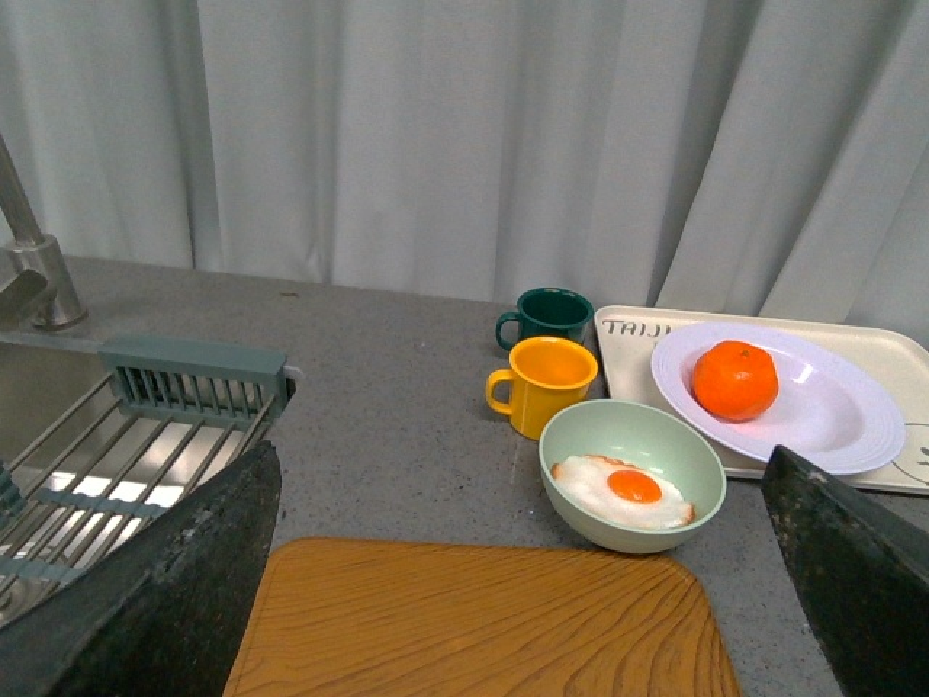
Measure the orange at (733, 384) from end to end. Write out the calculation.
True size: about 7.0 cm
Edges: (723, 416), (747, 345)
Size in the image = sqrt((747 - 723)^2 + (416 - 345)^2) = 75 px
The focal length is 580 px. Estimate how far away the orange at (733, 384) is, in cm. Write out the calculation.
Distance = focal length * true size / size in the image = 580 * 7.0 / 75 = 54.1 cm
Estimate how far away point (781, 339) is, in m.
0.626
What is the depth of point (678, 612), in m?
0.365
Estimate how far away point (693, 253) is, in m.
0.641
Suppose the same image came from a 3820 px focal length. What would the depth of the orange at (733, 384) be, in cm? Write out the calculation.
Distance = focal length * true size / size in the image = 3820 * 7.0 / 75 = 356.5 cm
